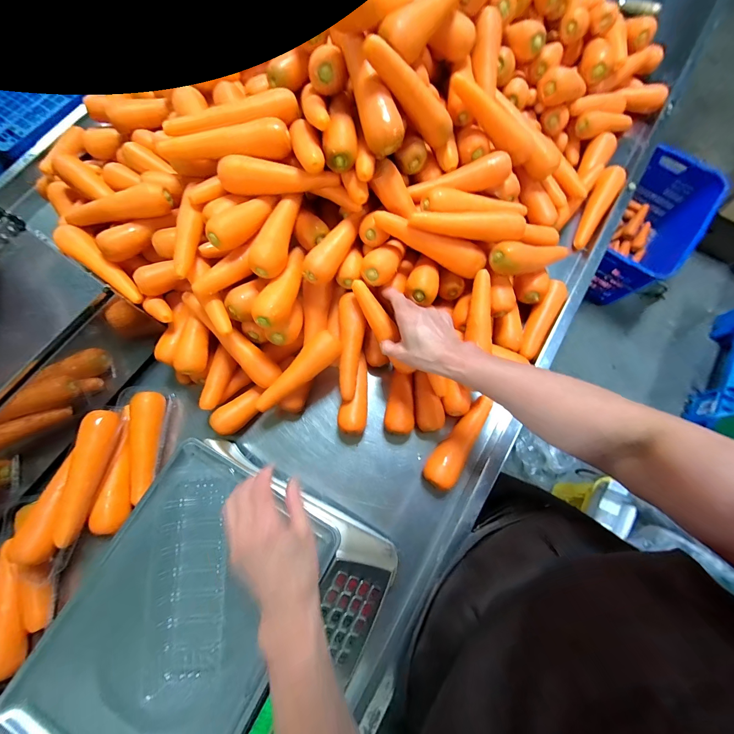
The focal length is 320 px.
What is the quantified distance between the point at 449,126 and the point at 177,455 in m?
0.599

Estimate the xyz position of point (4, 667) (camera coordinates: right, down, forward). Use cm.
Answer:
(-48.1, 39.9, 41.9)

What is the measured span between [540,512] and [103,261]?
29.63 inches

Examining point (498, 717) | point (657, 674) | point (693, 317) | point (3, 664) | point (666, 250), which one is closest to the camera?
point (657, 674)

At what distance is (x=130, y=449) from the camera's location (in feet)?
1.635

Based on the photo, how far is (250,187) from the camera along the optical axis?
0.465 metres

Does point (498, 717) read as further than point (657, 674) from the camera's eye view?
Yes

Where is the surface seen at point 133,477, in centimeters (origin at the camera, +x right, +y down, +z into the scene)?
(-36.5, 17.3, 49.4)

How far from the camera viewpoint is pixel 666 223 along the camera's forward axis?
4.700 feet

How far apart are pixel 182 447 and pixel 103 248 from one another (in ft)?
1.137

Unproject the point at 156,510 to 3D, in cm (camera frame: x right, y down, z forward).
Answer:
(-26.2, 17.9, 39.4)

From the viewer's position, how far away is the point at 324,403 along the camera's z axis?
552 mm

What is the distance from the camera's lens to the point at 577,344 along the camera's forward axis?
1.428 metres

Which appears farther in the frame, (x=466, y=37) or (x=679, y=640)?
(x=466, y=37)

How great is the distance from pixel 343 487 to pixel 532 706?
360 mm

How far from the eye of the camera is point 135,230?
0.511 meters

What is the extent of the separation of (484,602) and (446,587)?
0.060 meters

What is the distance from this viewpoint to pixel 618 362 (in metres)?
1.428

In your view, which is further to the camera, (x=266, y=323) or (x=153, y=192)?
(x=153, y=192)

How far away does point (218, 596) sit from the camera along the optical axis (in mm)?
372

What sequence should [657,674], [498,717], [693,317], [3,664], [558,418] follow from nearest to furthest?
[657,674] → [498,717] → [558,418] → [3,664] → [693,317]

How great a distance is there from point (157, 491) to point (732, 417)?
172.8 centimetres

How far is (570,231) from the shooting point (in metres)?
0.652
